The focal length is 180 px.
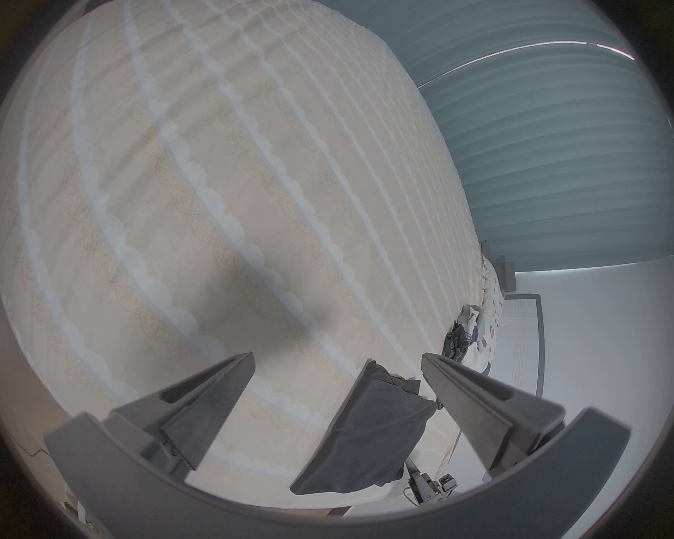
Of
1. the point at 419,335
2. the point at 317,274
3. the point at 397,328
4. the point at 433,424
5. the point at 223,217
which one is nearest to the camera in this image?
the point at 223,217

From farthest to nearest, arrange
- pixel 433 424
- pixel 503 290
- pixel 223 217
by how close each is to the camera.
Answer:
pixel 503 290 → pixel 433 424 → pixel 223 217

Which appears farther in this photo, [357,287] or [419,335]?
[419,335]

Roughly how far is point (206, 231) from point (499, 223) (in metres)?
1.786

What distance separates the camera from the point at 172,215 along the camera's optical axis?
10.5 cm

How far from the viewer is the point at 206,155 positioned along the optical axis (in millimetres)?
121

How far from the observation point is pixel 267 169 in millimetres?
159

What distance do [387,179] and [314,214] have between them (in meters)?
0.187

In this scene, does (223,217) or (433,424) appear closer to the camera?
(223,217)

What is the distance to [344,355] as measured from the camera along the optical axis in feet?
0.682

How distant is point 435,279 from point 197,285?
1.494ft

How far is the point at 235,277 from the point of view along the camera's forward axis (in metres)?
0.137

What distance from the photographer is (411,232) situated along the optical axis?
34.2 cm

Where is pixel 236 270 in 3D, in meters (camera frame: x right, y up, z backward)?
(-0.082, 0.000, -0.138)

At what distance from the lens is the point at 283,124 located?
170 mm

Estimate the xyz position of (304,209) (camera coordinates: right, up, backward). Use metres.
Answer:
(-0.033, 0.063, -0.185)

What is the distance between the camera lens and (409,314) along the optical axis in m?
0.318

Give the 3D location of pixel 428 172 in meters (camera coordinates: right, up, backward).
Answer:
(0.278, 0.292, -0.471)

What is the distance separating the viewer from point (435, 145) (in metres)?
0.609

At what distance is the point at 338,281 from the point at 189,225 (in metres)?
0.158

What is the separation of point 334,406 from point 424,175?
55.0 cm

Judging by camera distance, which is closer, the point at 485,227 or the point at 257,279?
the point at 257,279

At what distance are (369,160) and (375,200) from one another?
0.239ft
